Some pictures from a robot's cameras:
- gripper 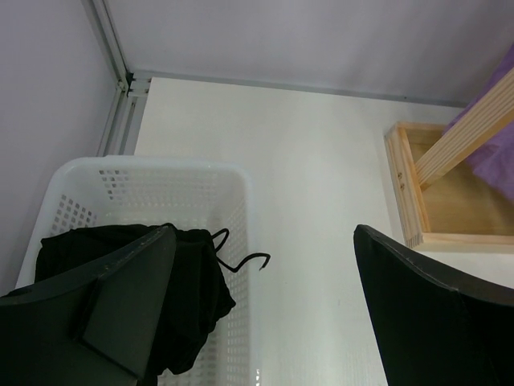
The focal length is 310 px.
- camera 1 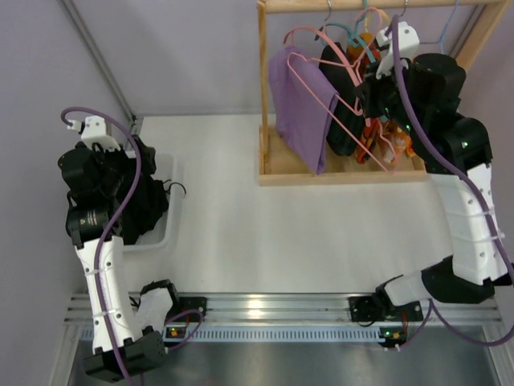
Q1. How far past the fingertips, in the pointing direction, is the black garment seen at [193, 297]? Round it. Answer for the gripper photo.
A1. 4 centimetres

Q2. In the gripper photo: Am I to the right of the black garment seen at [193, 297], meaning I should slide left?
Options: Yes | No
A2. Yes

